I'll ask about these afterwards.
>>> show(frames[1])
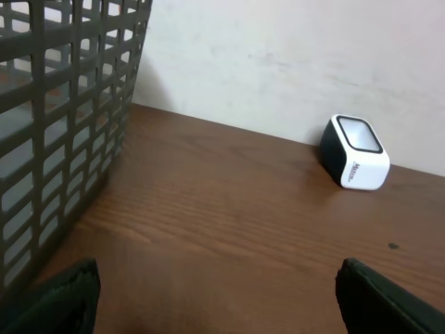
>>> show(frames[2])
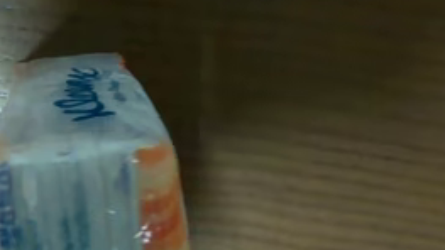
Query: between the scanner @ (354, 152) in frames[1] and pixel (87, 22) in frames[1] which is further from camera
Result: Probably the scanner @ (354, 152) in frames[1].
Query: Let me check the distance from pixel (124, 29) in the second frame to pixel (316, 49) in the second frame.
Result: Around 4.3cm.
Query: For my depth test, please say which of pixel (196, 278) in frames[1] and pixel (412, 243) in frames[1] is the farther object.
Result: Pixel (412, 243) in frames[1] is further.
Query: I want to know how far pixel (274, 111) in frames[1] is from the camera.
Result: Its depth is about 60.9cm.
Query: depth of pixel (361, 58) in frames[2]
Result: It's about 13.2cm away.
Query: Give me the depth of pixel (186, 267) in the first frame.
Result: It's roughly 30.4cm from the lens.
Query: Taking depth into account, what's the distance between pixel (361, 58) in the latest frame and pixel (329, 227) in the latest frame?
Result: About 4.2cm.
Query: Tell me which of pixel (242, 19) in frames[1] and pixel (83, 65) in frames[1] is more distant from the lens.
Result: That's pixel (242, 19) in frames[1].
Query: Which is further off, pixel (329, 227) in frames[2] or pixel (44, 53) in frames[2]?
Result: My answer is pixel (329, 227) in frames[2].
